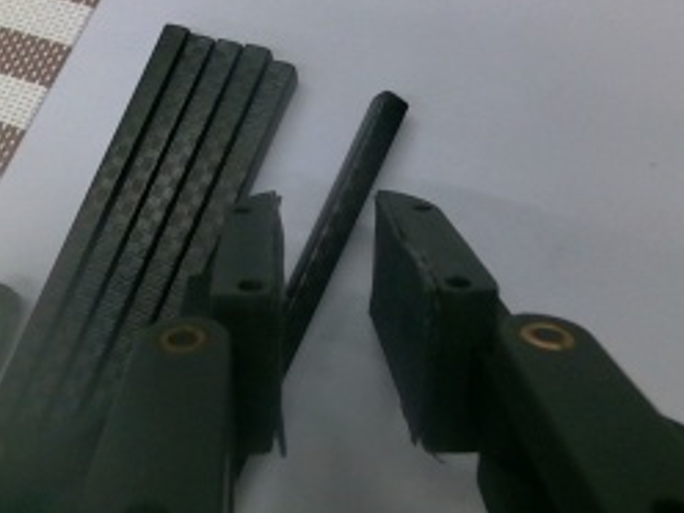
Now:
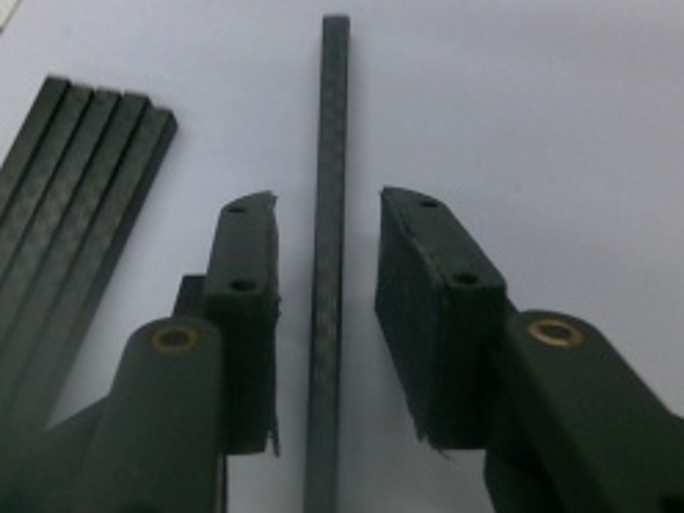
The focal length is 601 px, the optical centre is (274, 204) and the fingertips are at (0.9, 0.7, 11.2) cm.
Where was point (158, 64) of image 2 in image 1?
[276, 16]
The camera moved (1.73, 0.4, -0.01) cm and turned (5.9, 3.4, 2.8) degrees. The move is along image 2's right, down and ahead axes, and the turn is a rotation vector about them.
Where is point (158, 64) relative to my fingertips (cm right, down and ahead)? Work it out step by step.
Match in image 1: (276, 16)
Lens distortion: small
Without the rotation = (276, 16) rotated by (-5.9, -3.4, -2.8) degrees = (233, 83)
Shift in x = 233 − 158 = 75 px
Pixels from centre = 233 − 274 = -41 px
Depth = (focal length × move right − pixels from centre × move ahead) ÷ shift = (601 × 1.73 − (-41) × (-0.01)) ÷ 75 = (1039.73 − 0.41) ÷ 75 = 1039.32 ÷ 75 = 13.9 cm
Right of the camera = (x − centre x) × depth ÷ focal length = (158 − 274) × 13.9 ÷ 601 = -2.7 cm
Down from the camera = (y − centre y) × depth ÷ focal length = (64 − 204) × 13.9 ÷ 601 = -3.2 cm
Offset = (right, down, depth) − fingertips = (-2.7, -3.2, 13.9) − (0.9, 0.7, 11.2) = (-3.6, -3.9, 2.7) cm
Between the fingers? no
